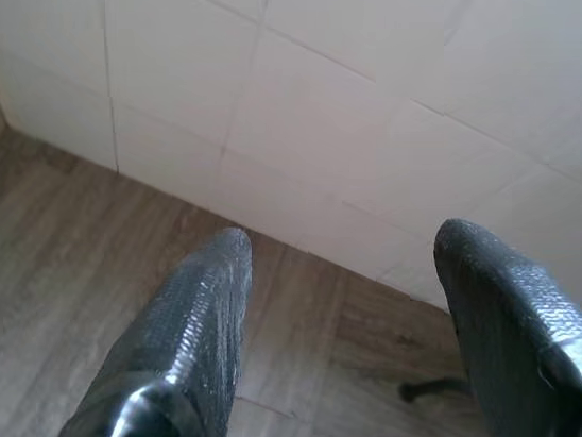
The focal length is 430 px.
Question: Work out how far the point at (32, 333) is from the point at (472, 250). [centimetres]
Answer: 78.6 cm

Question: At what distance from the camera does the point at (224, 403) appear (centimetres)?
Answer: 7.5 cm

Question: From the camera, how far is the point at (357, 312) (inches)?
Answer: 35.1 in

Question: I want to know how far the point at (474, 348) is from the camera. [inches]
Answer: 3.1 in

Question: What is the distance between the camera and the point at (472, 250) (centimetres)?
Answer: 8.0 cm

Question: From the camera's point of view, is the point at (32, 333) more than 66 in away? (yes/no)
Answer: no

